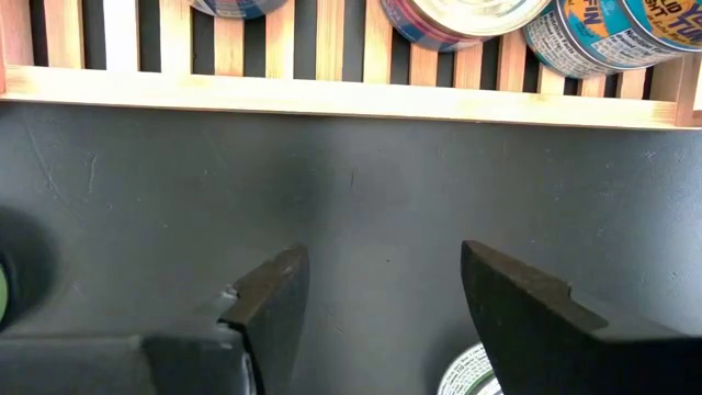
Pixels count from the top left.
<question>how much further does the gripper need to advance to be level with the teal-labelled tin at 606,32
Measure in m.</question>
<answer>roughly 0.089 meters</answer>
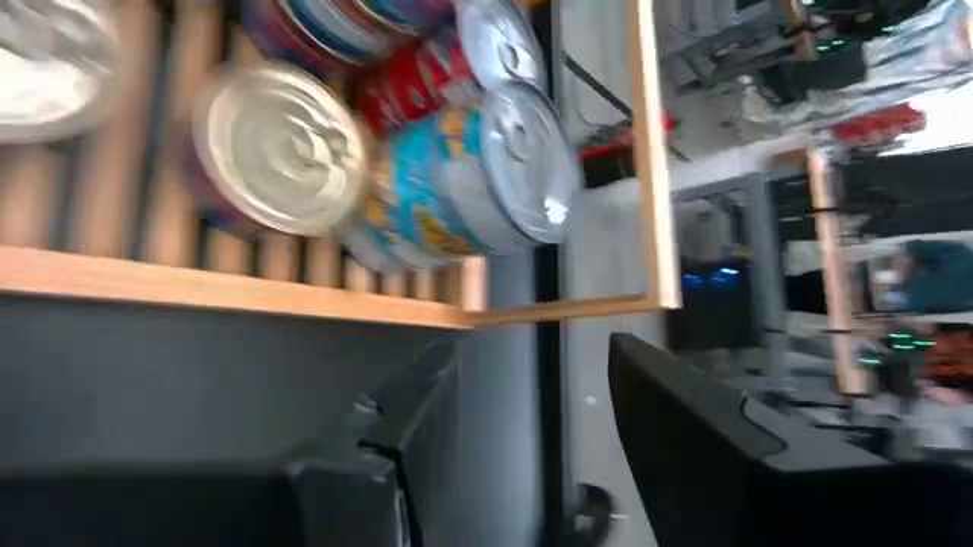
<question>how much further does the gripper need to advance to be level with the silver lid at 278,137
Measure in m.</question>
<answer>roughly 0.156 meters</answer>
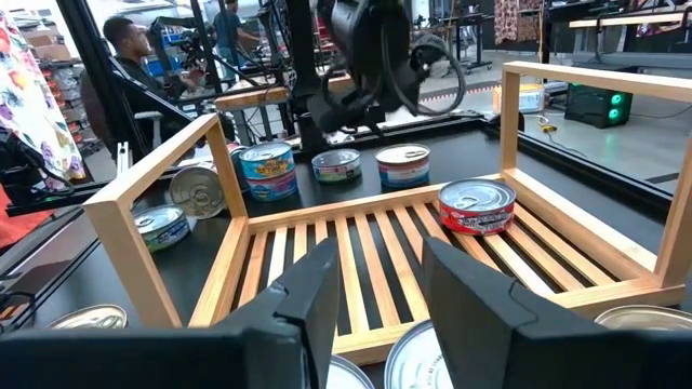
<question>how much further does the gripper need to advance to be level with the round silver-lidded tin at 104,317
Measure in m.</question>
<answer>roughly 0.151 meters</answer>
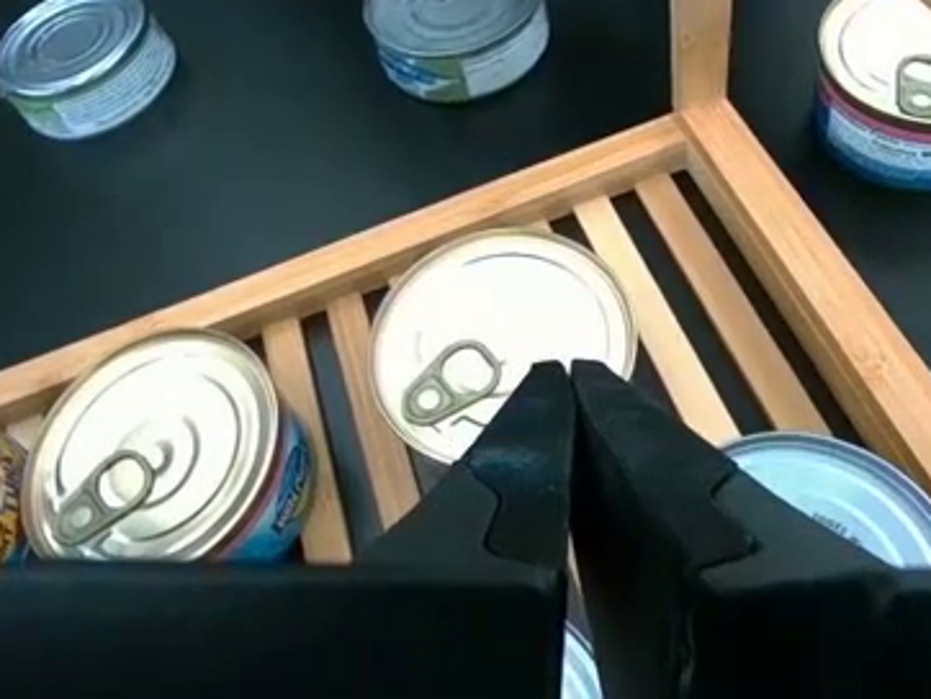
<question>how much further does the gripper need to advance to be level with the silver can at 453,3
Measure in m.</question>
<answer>roughly 0.304 meters</answer>
